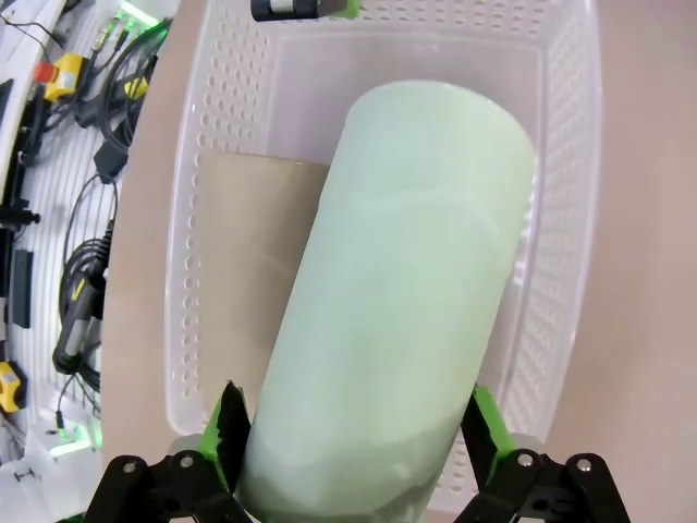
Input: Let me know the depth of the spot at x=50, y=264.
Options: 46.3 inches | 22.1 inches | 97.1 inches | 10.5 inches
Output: 22.1 inches
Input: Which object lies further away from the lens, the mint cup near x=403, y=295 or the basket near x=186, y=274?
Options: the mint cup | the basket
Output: the basket
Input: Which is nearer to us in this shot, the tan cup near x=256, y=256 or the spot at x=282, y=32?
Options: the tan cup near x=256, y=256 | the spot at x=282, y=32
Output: the tan cup near x=256, y=256
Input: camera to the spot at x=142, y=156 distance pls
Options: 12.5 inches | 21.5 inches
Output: 12.5 inches
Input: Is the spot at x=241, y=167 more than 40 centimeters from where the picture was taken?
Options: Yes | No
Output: No
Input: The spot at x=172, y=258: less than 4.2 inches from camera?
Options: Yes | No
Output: No
